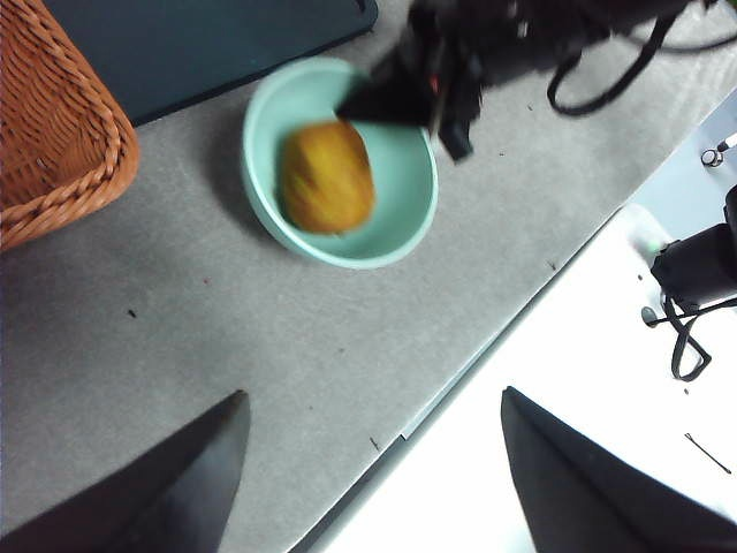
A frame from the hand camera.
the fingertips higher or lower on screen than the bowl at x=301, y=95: Lower.
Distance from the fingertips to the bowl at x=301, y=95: 10.0 inches.
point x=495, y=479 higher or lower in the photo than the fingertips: Lower.
